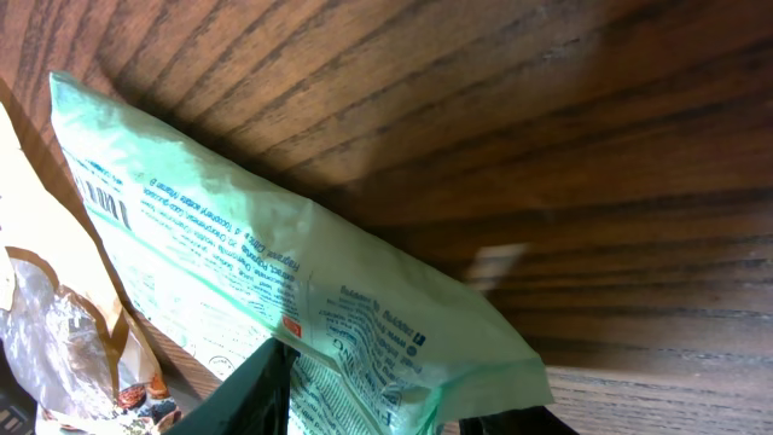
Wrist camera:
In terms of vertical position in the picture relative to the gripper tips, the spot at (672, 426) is further down.
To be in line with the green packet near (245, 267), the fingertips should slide 2.9 centimeters to the left.
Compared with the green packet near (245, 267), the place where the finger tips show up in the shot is lower.
